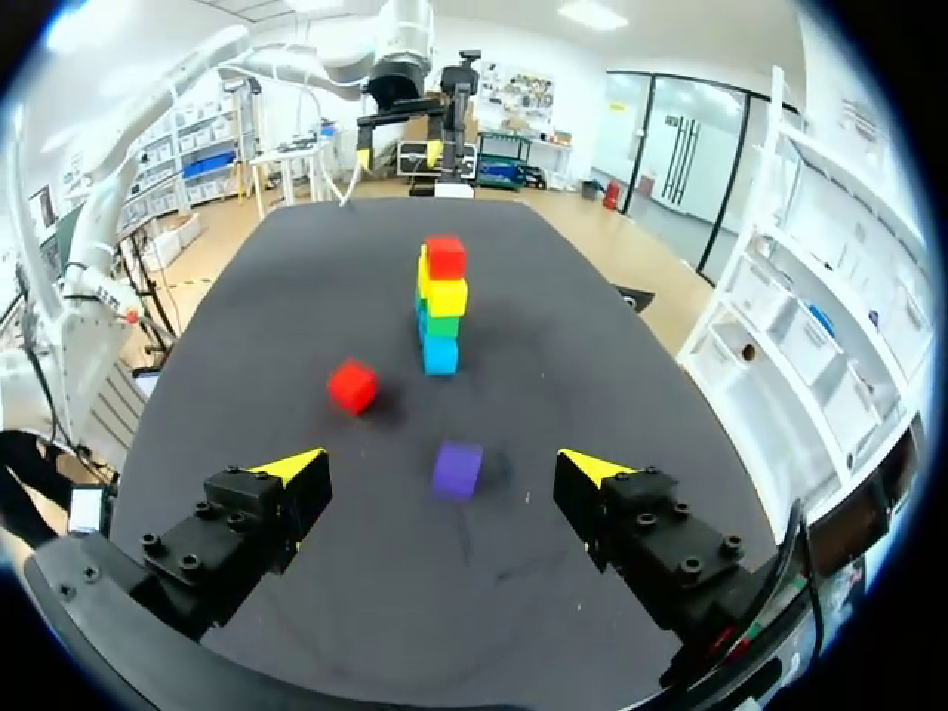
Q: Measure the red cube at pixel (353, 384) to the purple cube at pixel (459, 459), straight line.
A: Approximately 110 mm.
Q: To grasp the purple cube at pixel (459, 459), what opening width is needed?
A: I'd put it at 29 mm.
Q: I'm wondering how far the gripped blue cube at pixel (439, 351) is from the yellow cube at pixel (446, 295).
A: Best guess: 57 mm.
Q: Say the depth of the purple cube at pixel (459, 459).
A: The camera is 210 mm from the purple cube at pixel (459, 459).
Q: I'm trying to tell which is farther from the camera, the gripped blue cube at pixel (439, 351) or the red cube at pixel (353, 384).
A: The more distant is the gripped blue cube.
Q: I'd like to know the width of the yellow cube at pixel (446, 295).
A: My estimate is 35 mm.
